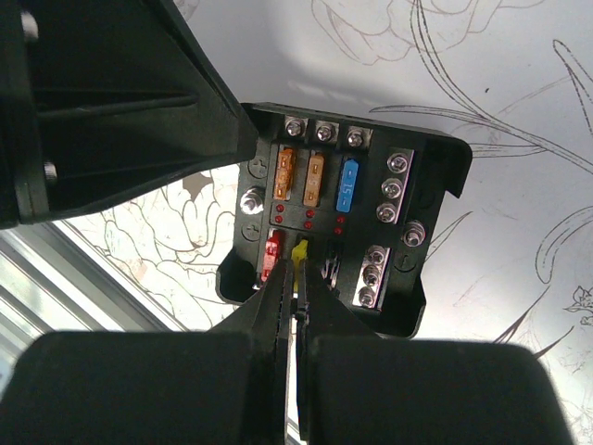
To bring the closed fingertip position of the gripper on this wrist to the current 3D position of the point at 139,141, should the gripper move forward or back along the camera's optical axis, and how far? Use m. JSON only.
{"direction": "back", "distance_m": 0.049}

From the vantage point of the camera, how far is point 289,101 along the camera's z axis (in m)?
0.16

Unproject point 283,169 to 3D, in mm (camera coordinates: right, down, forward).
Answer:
(-6, -22, 142)

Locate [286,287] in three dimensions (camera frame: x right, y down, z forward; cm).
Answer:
(-0.4, 1.9, 10.8)

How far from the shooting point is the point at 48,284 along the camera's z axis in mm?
217

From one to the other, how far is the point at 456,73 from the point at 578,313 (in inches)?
5.02

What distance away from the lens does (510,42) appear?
0.14 metres

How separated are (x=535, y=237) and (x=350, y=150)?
3.77 inches

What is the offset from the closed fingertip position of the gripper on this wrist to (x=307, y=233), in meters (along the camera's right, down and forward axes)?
(0.009, -0.014, 0.003)

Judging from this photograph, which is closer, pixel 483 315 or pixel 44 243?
pixel 483 315

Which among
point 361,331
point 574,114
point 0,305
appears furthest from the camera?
point 0,305

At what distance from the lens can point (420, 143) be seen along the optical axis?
0.440 ft

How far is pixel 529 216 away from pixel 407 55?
3.49 inches

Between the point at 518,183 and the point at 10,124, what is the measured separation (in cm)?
17.3

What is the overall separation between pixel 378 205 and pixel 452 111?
0.170ft

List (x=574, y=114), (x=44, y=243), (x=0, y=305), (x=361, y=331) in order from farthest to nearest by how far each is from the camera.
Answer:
(x=0, y=305), (x=44, y=243), (x=574, y=114), (x=361, y=331)

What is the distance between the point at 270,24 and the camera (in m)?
0.15

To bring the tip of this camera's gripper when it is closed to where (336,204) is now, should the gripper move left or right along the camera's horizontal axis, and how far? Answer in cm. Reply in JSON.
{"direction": "right", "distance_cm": 2.0}

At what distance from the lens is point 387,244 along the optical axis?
0.485 feet

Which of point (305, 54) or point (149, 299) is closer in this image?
point (305, 54)

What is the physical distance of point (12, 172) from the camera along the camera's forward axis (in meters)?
0.07

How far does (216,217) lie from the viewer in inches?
7.27

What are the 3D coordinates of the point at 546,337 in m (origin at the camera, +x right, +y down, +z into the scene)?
(0.123, 0.056, 0.179)

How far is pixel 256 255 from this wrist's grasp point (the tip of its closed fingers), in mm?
19

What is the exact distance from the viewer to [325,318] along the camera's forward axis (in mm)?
86

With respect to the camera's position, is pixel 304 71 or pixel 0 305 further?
pixel 0 305

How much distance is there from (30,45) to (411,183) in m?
0.12
